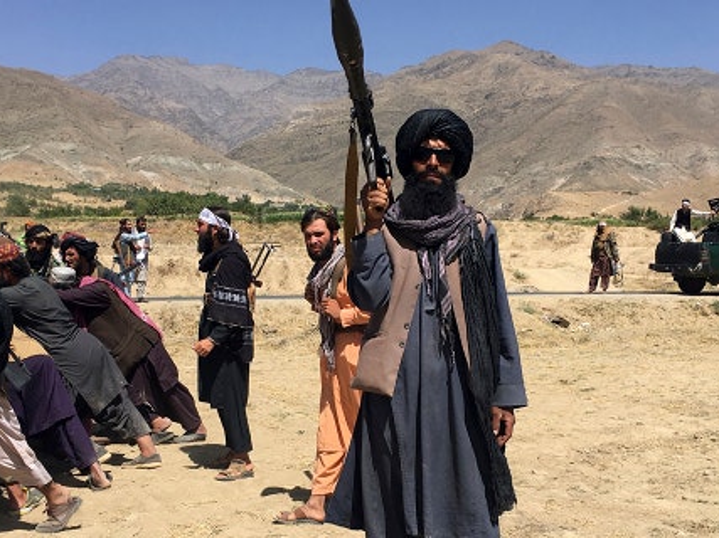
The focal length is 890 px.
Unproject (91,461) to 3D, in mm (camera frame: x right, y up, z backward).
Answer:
(-1622, -1168, -5394)

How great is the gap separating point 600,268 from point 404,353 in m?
16.9

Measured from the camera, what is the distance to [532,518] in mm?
5288

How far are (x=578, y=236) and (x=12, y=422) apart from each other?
27.5 meters

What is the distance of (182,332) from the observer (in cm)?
1403

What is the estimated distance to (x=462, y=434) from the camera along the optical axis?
9.57 feet

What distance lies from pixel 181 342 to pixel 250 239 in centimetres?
1613

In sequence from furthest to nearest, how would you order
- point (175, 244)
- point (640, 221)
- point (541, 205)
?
point (541, 205) > point (640, 221) > point (175, 244)

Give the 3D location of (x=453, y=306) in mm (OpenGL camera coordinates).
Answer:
(314, -126, -2980)

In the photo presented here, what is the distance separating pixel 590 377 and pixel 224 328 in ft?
21.7

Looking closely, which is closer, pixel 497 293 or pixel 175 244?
pixel 497 293

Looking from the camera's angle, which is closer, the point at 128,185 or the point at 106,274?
the point at 106,274

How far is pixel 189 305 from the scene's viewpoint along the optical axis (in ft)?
49.0

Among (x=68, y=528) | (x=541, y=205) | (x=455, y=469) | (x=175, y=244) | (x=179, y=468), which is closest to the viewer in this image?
(x=455, y=469)

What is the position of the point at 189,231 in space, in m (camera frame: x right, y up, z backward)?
(-5.66, 1.26, -29.68)

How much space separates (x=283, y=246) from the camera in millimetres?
27696

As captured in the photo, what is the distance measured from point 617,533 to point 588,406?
4.31 m

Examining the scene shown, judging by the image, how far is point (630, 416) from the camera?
28.7 ft

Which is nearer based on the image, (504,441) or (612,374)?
(504,441)

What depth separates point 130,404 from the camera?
5930mm

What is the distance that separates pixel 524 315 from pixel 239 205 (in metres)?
25.2

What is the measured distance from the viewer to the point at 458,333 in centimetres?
296

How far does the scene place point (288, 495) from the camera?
18.3ft
